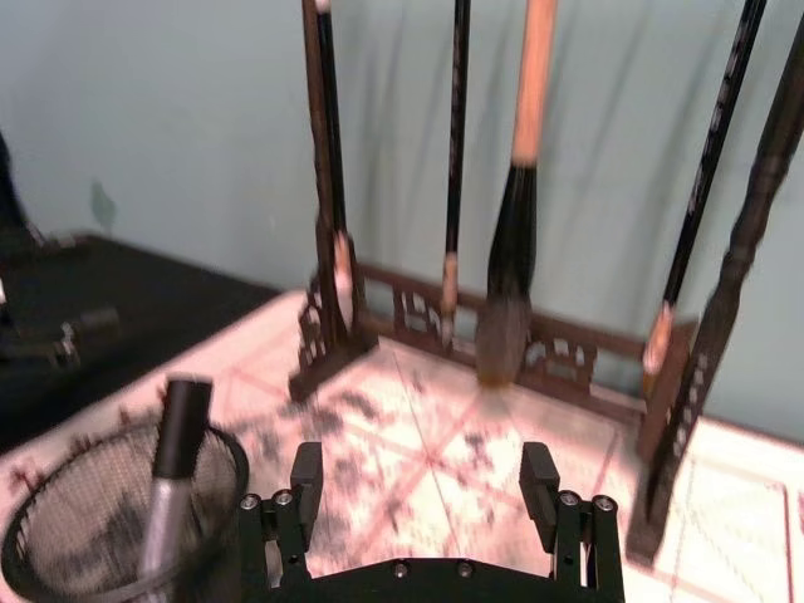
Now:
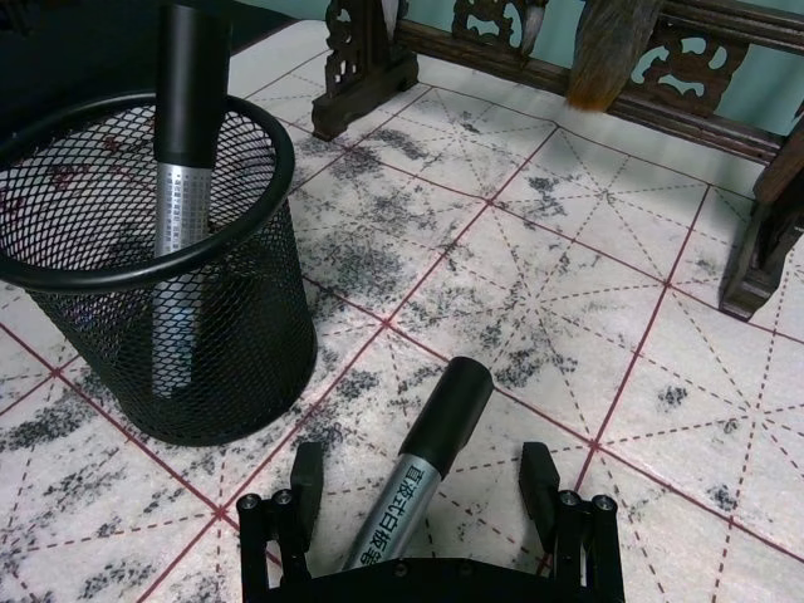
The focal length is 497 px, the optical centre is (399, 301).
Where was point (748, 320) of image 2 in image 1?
[651, 565]
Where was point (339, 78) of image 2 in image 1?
[311, 359]
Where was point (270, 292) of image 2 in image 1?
[226, 582]
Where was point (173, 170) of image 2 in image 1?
[164, 485]
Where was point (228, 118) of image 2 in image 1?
[206, 436]
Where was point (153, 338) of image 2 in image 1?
out of view
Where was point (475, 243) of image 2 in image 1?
[415, 500]
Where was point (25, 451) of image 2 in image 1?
out of view
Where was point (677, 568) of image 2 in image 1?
out of view
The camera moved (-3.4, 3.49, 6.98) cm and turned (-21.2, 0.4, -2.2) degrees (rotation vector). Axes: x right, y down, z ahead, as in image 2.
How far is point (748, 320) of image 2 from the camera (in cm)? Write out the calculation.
Match in image 1: (651, 565)
Lens distortion: small
With the camera's turn undone = (651, 565) rotated by (21.2, -0.4, 2.2) degrees = (613, 368)
Disparity in x = 613 - 748 = -135 px
Pixels from centre = 613 - 399 = 214 px
Depth = (focal length × move right - pixels from centre × move ahead) / disparity = (497 × (-3.4) - 214 × 6.98) / (-135) = (-1689.8 - 1493.72) / (-135) = -3183.52 / (-135) = 23.6 cm
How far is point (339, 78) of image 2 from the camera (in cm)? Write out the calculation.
Match in image 1: (311, 359)
Lens distortion: small
With the camera's turn undone = (311, 359) rotated by (21.2, -0.4, 2.2) degrees = (306, 168)
Disparity in y = 168 - 78 = 90 px
Pixels from centre = 168 - 301 = -133 px
Depth = (focal length × move down - pixels from centre × move ahead) / disparity = (497 × 3.49 - (-133) × 6.98) / 90 = (1734.53 - (-928.34)) / 90 = 2662.87 / 90 = 29.6 cm
